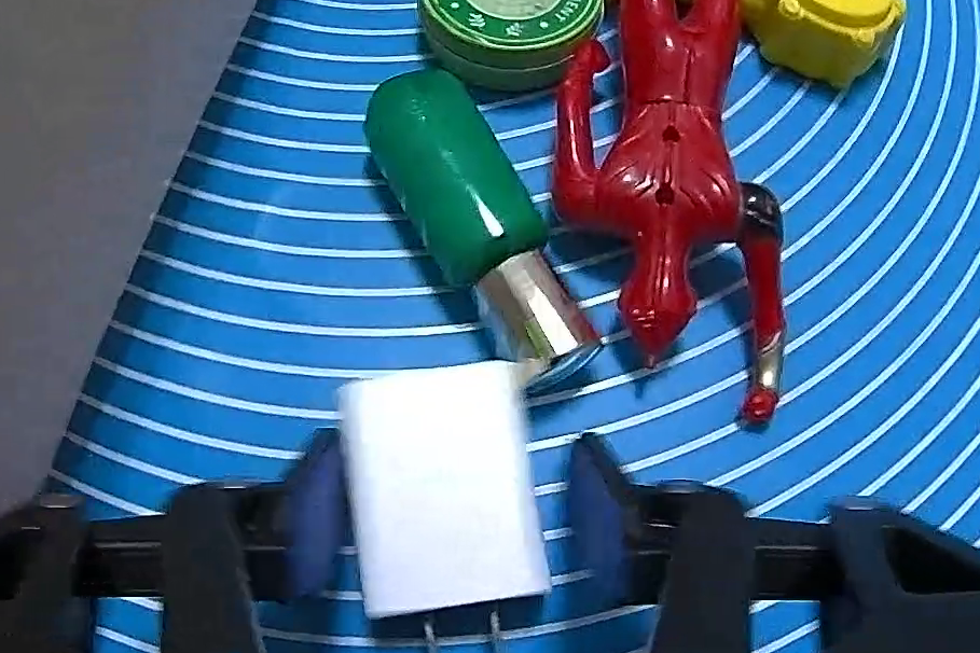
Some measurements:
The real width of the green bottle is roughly 24 millimeters.
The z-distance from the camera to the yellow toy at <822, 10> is 196 millimeters.
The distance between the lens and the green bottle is 178 millimeters.
